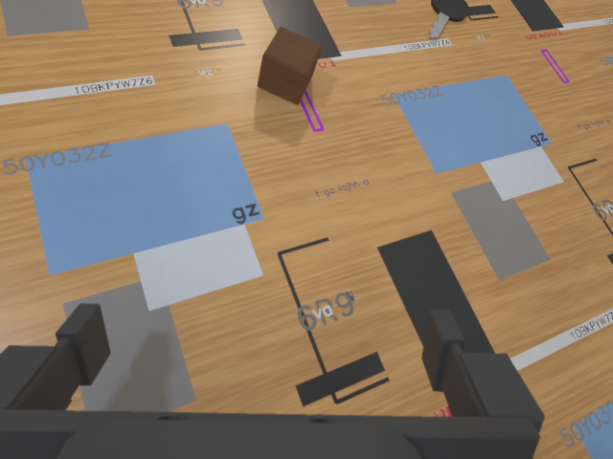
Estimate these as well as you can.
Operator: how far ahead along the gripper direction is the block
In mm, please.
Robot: 117 mm
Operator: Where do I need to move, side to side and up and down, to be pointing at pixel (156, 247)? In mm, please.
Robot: left: 53 mm / up: 6 mm
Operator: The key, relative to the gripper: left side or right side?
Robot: right
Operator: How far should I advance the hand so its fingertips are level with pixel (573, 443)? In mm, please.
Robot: 21 mm
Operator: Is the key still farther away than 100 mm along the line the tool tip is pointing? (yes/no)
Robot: yes
